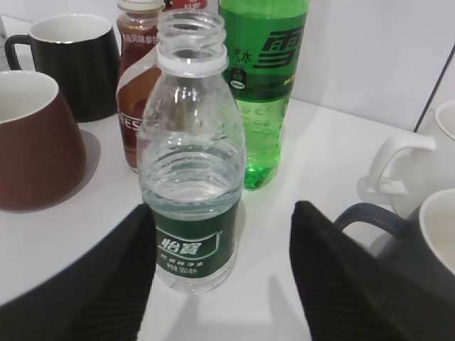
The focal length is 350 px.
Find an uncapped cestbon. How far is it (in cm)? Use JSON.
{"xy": [191, 156], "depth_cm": 15.6}
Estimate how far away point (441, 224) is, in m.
0.206
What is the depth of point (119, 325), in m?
0.082
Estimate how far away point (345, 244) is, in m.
0.091
